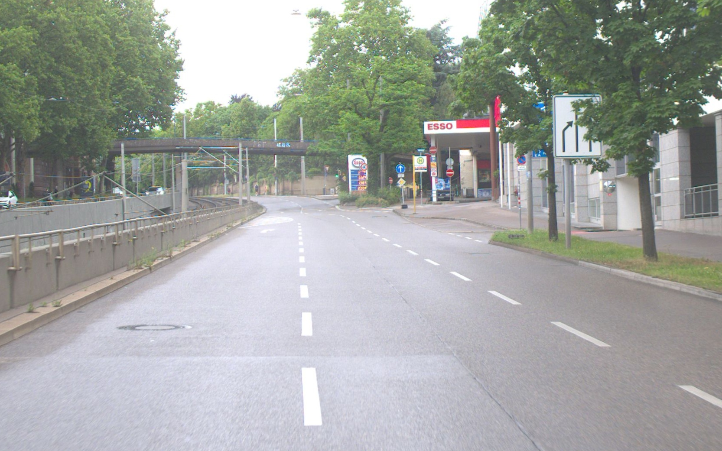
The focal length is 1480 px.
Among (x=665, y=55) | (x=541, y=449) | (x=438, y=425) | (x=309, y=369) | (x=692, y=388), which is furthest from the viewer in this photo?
(x=665, y=55)

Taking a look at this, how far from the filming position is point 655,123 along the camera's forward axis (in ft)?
99.0

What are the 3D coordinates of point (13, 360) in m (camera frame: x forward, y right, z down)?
(13.73, -3.22, 1.24)

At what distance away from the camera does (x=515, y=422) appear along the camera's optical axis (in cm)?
1016

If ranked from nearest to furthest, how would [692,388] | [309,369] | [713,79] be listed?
[692,388] < [309,369] < [713,79]

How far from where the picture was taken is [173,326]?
57.2ft

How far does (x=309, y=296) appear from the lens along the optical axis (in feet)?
74.5

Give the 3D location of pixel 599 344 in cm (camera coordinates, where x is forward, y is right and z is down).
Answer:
(1534, 246, 122)

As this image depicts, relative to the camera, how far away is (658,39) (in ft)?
95.1

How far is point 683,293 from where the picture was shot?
77.5ft

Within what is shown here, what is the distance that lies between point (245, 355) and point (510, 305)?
760 centimetres

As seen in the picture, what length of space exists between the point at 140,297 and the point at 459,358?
31.4 feet

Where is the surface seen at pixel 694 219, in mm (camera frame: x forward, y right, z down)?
(47961, 10776, -193)

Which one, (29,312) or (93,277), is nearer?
(29,312)

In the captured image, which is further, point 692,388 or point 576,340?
point 576,340

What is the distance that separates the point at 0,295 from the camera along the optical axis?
16729mm

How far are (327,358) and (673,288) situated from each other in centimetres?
1209

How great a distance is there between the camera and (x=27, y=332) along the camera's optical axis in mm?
15422

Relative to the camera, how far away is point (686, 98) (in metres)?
29.4

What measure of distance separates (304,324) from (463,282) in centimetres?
934

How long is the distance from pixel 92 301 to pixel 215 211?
3443 cm

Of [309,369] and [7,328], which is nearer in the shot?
[309,369]

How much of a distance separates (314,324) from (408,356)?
3.51m
